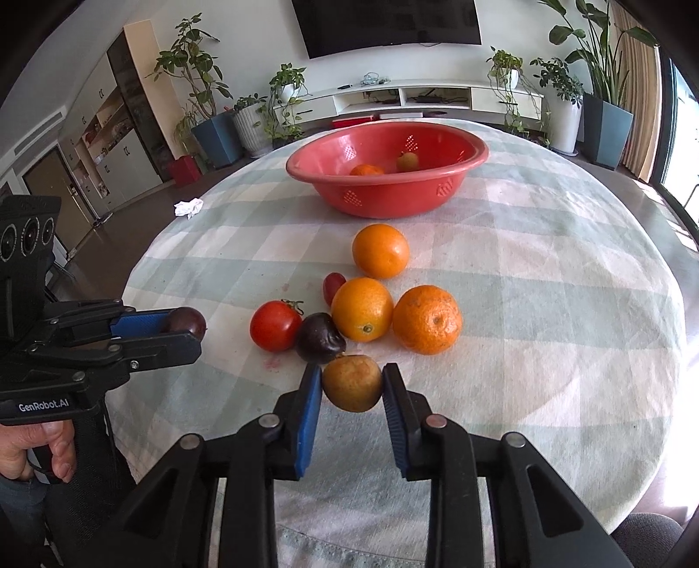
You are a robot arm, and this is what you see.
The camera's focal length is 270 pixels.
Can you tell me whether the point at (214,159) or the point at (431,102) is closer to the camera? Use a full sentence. Between the point at (214,159) and the point at (431,102), the lens is nearest to the point at (431,102).
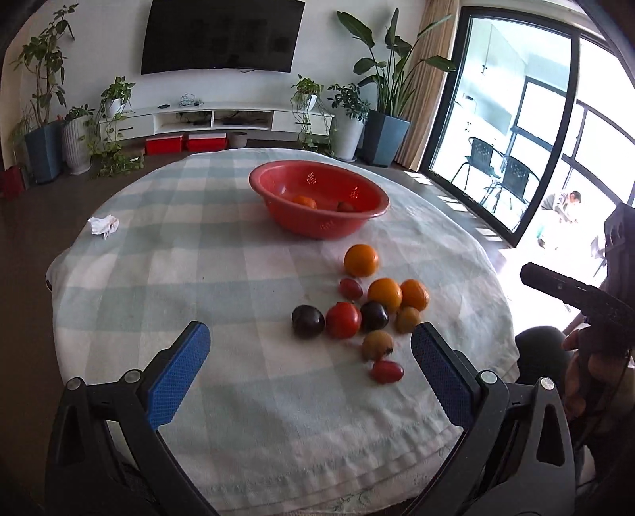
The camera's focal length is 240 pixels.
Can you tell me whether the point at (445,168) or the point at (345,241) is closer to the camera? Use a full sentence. Between the point at (445,168) and the point at (345,241), the lens is nearest to the point at (345,241).
